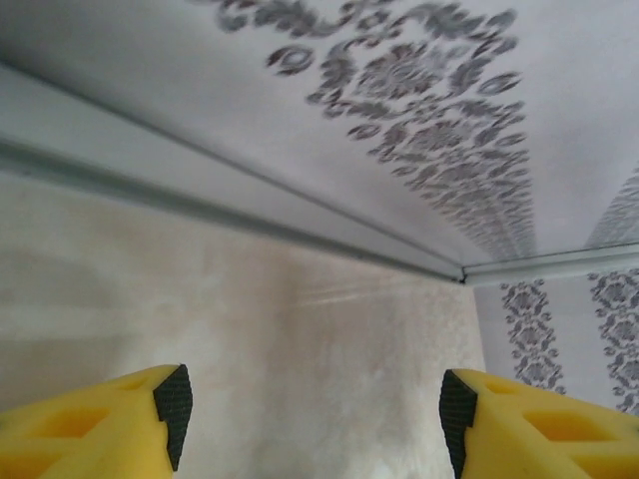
**camera to the spot at (282, 94) distance pls
Use inches.**
About 5.3 inches from the camera.

**Camera distance of the spot at (615, 37)? Use inches.**
Roughly 5.0 inches.

**Range to the metal rail at (251, 205)? Use inches.**
The camera is 6.5 inches from the metal rail at (251, 205).

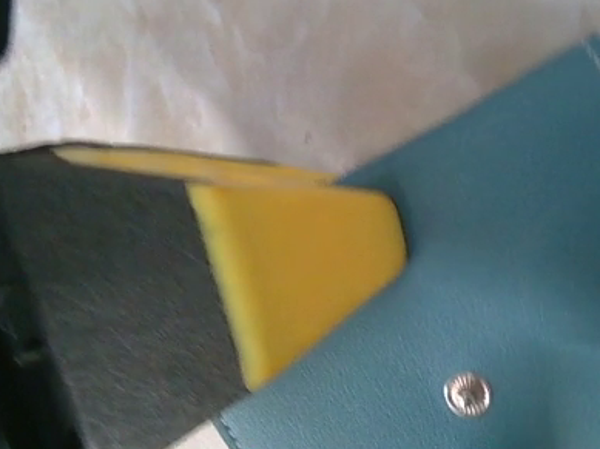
**camera to the spot at (56, 204) distance pls
Use inches.**
About 4.0 inches from the camera.

**Camera distance of the teal card holder at (573, 247)? Use inches.**
Roughly 4.3 inches.

**Range to the spot at (551, 102)? Use inches.**
The camera is 4.2 inches from the spot at (551, 102).

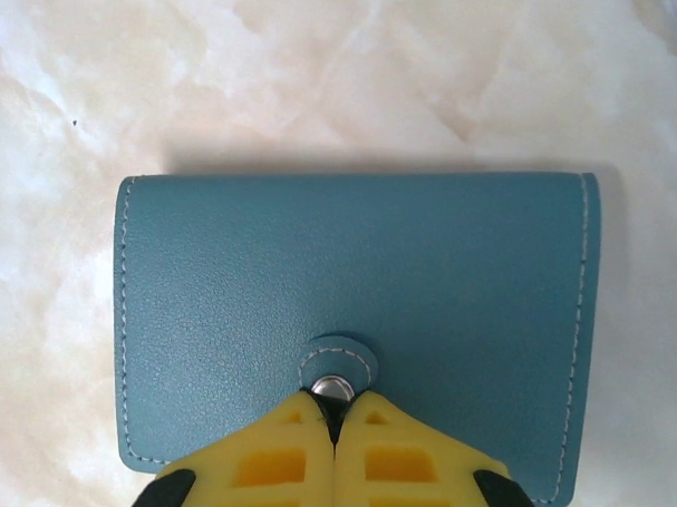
**camera to the teal card holder at (344, 273) distance pls
Use inches.**
About 3.7 inches from the camera.

**Camera distance of the spot at (271, 132)? Use inches.**
Roughly 4.3 inches.

**Range to the spot at (534, 471)? Use inches.**
The camera is 3.7 inches from the spot at (534, 471).

